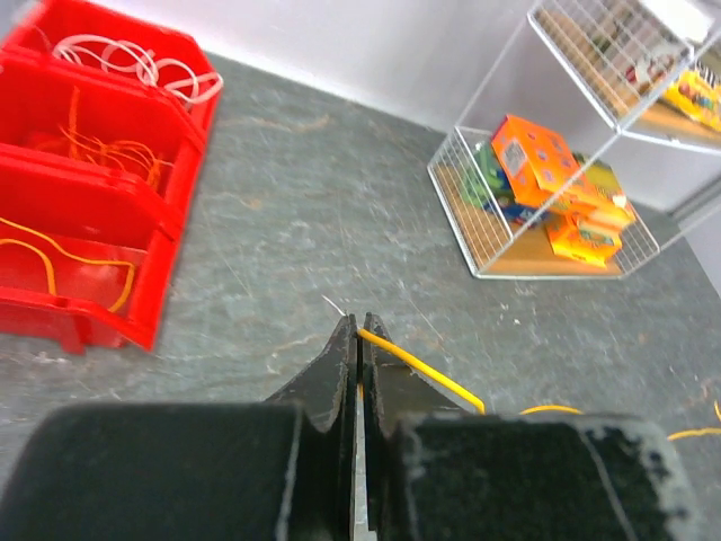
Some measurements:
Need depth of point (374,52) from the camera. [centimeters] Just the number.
65.9
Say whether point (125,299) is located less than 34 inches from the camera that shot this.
Yes
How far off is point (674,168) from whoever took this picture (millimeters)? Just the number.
861
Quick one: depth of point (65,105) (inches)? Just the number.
16.4
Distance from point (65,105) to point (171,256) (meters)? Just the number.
0.186
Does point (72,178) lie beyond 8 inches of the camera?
Yes
